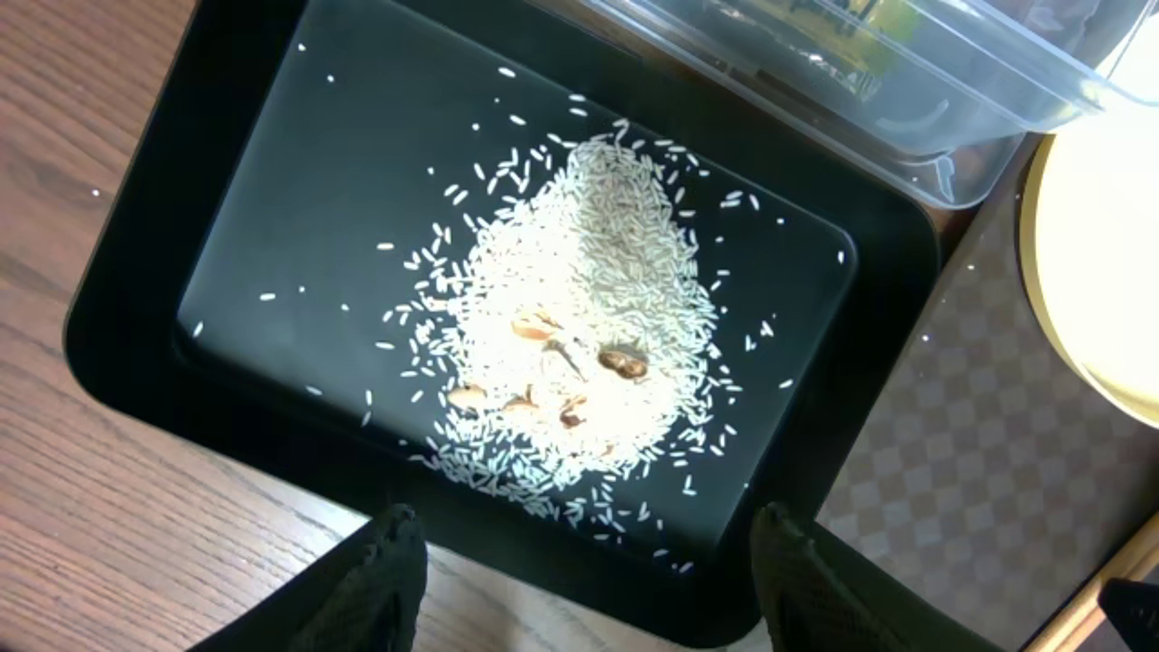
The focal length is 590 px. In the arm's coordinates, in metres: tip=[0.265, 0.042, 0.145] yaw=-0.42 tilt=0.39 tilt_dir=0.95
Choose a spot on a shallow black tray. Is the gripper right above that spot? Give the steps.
Shallow black tray: pixel (238, 238)
Where the gripper would land: (551, 380)
Offset right in the image ≈ -0.127 m
Offset up in the image ≈ 0.057 m
Image right, in the arm's axes = (cos(yaw), sin(yaw)) = (cos(-0.42), sin(-0.42)) = (0.913, -0.408)
Image up, in the arm's axes = (-sin(yaw), cos(yaw)) = (0.408, 0.913)
Move = offset right * image right + offset up * image up = -0.127 * (0.913, -0.408) + 0.057 * (0.408, 0.913) = (-0.093, 0.104) m
Target = tip + move = (0.265, 0.042) + (-0.093, 0.104) = (0.172, 0.146) m
Distance to move = sqrt((-0.093)^2 + 0.104^2) = 0.140 m
Lined up (within 0.02 m)? 0.140 >= 0.02, so no
